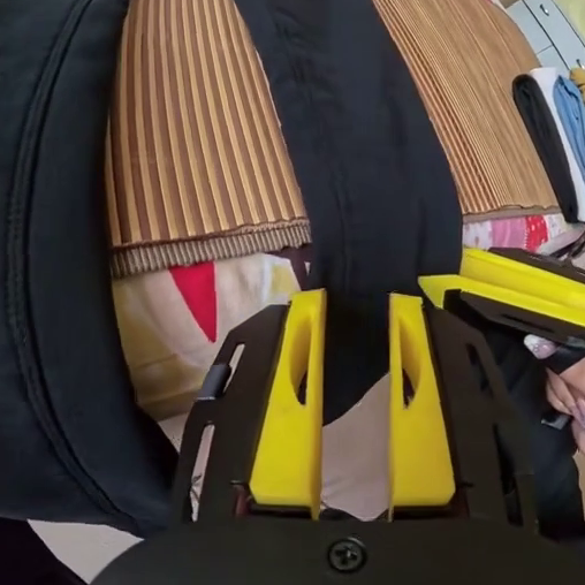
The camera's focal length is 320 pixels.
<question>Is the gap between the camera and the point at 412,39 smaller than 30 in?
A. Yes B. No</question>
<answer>A. Yes</answer>
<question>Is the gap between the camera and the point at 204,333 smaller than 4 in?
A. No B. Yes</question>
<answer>A. No</answer>
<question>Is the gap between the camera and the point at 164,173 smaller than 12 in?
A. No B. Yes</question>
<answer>B. Yes</answer>
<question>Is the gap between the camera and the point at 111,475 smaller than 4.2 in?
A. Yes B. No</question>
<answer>B. No</answer>
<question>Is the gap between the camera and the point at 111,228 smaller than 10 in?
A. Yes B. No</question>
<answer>A. Yes</answer>
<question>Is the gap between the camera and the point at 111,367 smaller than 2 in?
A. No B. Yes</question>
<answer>A. No</answer>
